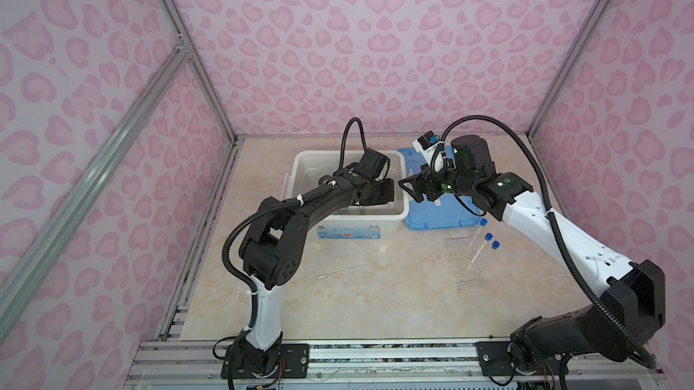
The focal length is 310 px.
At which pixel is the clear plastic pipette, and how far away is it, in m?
(322, 276), 0.880 m
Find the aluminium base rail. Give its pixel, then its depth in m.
(179, 364), 0.761 m
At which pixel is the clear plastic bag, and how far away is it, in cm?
(465, 280), 84.3 cm
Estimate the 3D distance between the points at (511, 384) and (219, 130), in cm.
117.3
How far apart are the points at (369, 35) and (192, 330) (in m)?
0.949
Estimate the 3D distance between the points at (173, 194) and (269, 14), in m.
0.598
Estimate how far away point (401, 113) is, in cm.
119.3
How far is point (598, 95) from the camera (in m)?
0.926
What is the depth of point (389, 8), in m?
0.912
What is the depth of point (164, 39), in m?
0.882
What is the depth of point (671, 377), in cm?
71.7
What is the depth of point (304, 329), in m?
0.803
